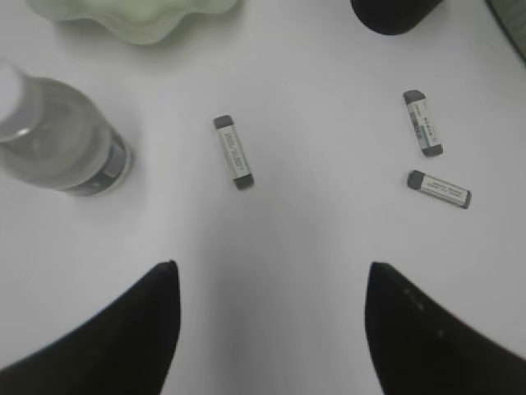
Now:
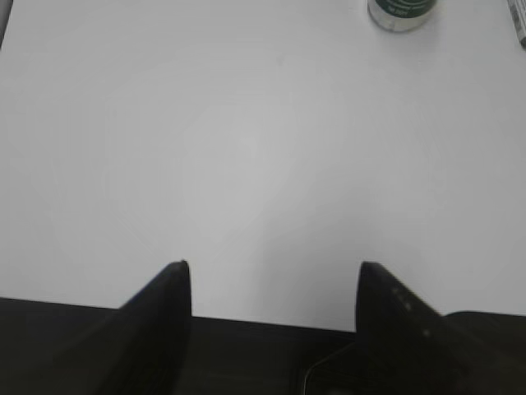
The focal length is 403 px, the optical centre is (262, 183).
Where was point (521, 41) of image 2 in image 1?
[234, 180]
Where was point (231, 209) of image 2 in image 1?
out of view
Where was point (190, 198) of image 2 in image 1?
out of view
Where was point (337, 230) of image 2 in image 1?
out of view
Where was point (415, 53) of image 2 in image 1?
[122, 216]
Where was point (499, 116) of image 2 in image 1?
[221, 271]
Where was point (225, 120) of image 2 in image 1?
out of view
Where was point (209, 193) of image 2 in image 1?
out of view
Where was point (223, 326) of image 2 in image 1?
out of view
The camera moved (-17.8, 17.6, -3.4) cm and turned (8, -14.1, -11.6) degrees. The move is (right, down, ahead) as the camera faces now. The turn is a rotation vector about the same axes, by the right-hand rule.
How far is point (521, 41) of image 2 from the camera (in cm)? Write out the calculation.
Same point in image 1: (234, 180)
Lens distortion: small
Corrected for the turn = (234, 180) rotated by (-8, 14.1, 11.6) degrees = (329, 241)
Disparity in y = 241 - 41 = 200 px
Pixels from centre = 241 - 183 = 58 px
Depth = (focal length * move down - pixels from centre * move ahead) / disparity = (403 * 17.6 - 58 * (-3.4)) / 200 = (7092.8 - (-197.2)) / 200 = 7290 / 200 = 36.5 cm
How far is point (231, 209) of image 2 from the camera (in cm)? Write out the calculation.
Same point in image 1: out of view, so can't triangulate
Depth by eye ~ 34.6 cm
